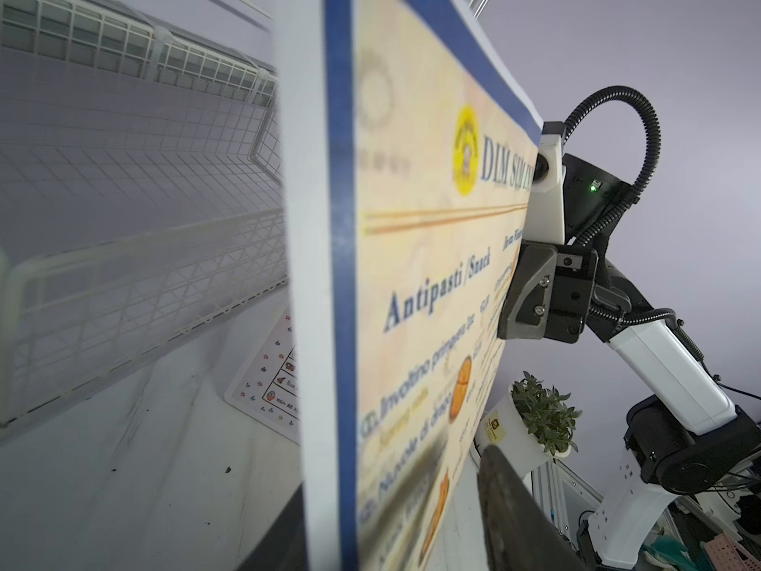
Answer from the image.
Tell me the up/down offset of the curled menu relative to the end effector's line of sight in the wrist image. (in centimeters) Up 8.6 centimetres
